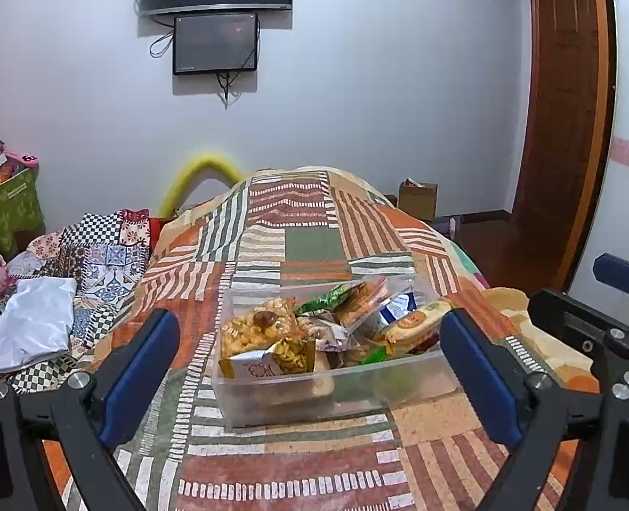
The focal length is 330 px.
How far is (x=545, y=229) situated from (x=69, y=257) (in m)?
2.565

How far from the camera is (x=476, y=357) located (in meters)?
0.086

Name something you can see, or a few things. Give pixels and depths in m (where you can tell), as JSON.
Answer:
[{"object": "clear plastic box", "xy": [256, 400]}, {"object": "wooden door", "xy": [561, 115], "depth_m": 1.520}, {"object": "yellow puffed-snack bag", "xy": [252, 331], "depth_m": 0.293}, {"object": "green bin", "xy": [11, 207]}, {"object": "patchwork bedspread", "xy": [288, 478], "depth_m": 0.235}]

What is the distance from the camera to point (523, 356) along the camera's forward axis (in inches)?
13.71

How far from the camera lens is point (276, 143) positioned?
5.188ft

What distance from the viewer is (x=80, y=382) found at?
65 mm

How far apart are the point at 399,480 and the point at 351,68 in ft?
5.624

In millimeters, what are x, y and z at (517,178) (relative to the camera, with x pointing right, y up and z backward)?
(1543, 539, -2085)

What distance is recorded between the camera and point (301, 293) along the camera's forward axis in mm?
411

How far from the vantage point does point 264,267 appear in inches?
21.89

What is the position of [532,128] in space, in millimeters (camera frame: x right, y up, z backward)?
(1552, 846, -1807)

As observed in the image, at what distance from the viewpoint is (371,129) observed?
1.682 metres

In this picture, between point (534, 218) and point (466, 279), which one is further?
point (534, 218)

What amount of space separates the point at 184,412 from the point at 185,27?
149.7cm

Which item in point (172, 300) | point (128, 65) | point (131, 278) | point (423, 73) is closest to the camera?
point (172, 300)

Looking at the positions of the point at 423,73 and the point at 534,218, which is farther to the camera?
the point at 534,218

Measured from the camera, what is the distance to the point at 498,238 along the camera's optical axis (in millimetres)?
2054

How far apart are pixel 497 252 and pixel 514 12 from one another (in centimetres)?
173.6
